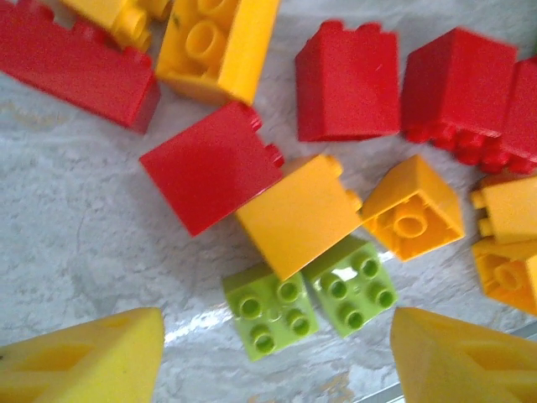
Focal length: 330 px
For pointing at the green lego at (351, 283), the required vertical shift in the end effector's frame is down.
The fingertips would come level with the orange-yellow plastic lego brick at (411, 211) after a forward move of 58mm.
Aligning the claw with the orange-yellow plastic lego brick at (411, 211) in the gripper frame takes 58mm to the right and 7mm up.
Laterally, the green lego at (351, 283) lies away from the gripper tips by 32mm to the right.
